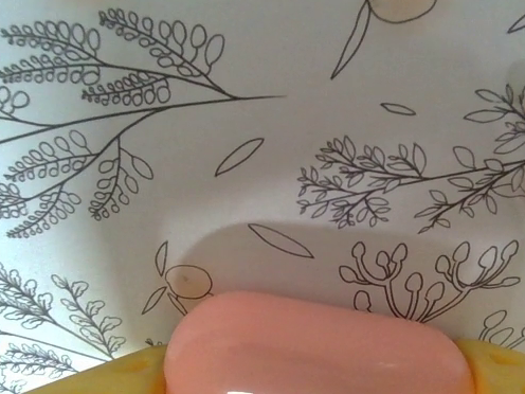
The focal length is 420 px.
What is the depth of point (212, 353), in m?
0.073
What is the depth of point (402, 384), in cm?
7.5
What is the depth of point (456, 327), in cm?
8.9
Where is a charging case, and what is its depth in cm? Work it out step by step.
Location: (317, 370)
Edges: (165, 375), (470, 375)
Apparent size = 470 − 165 = 305 px
Real size ≈ 5.7 cm
Distance from the camera = focal length × real size / apparent size = 420 × 5.7 / 305 = 7.8 cm
